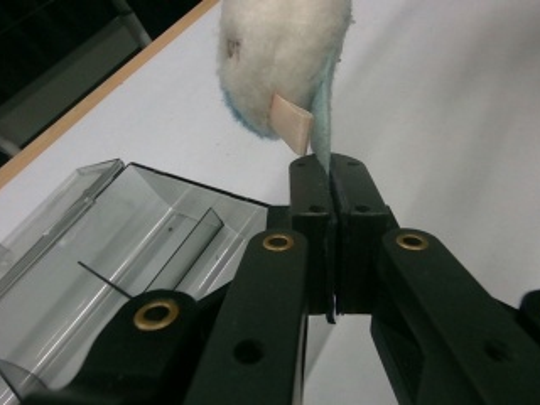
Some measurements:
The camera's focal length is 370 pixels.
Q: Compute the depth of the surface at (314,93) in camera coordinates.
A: Approximately 10 cm
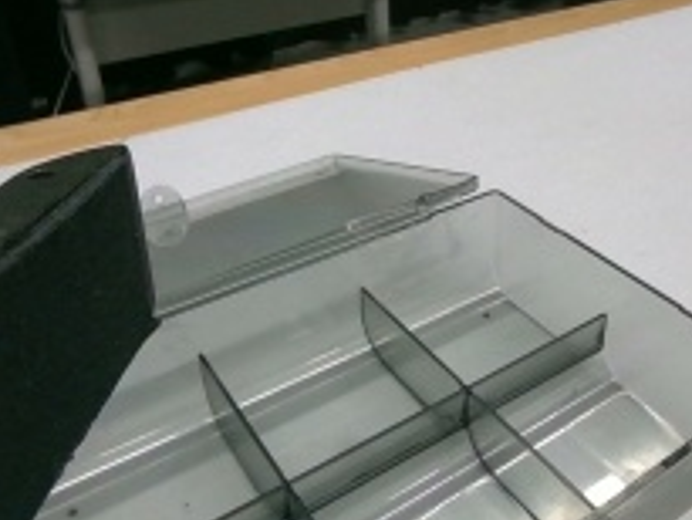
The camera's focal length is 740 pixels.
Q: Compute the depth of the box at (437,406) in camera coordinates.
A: Approximately 22 cm
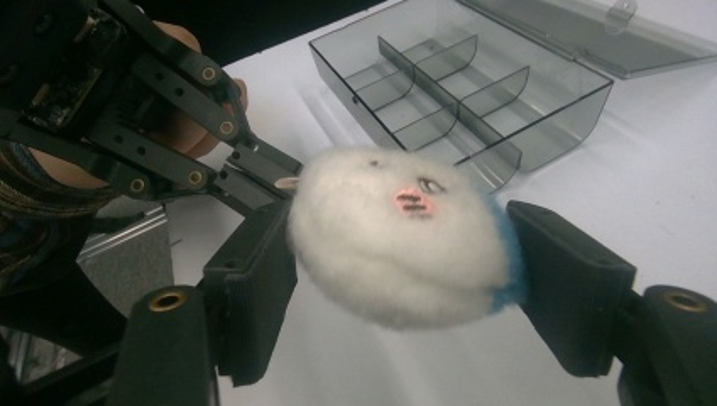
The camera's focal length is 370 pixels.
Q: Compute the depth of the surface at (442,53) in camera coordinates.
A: Approximately 29 cm
